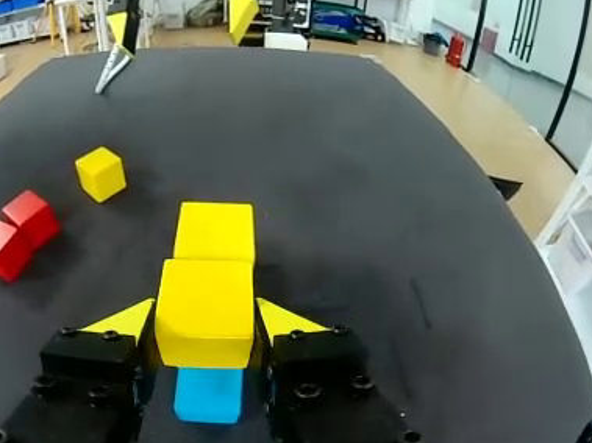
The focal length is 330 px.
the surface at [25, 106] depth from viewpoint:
12.8 in
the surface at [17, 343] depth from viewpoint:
5.6 in
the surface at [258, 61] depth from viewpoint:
20.0 in
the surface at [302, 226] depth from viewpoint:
10.3 in
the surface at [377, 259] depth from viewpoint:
9.9 in
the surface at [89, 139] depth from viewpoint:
11.6 in
